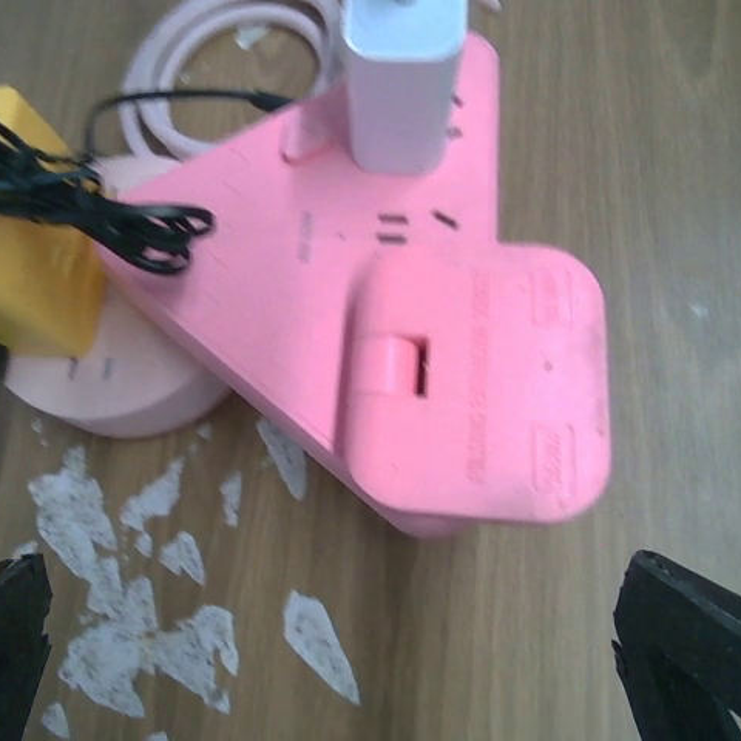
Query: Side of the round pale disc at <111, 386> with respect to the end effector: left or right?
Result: left
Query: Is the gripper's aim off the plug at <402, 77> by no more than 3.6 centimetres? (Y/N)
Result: N
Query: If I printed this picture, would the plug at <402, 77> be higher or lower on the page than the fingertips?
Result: higher
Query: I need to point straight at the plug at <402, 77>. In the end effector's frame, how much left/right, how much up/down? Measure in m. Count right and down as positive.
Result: (0.017, -0.074)
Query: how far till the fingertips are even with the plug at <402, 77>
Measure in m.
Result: 0.084
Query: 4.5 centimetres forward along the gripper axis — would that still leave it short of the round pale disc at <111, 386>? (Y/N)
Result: Y
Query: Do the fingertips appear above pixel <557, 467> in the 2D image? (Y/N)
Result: N
